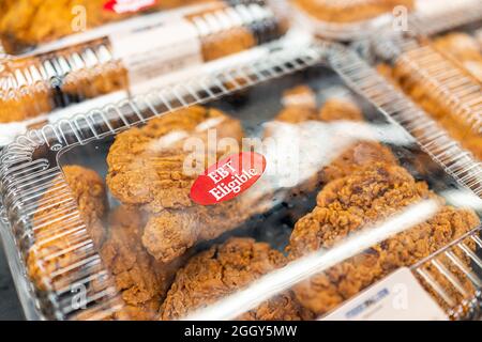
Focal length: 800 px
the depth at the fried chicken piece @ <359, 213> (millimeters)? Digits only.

411

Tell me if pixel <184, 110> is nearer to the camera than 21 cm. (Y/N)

N

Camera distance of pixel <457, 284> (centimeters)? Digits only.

39.6

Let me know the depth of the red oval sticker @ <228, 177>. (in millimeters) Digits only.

416

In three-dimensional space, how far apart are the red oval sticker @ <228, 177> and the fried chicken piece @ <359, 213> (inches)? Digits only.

2.8

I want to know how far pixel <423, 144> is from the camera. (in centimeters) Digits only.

46.3

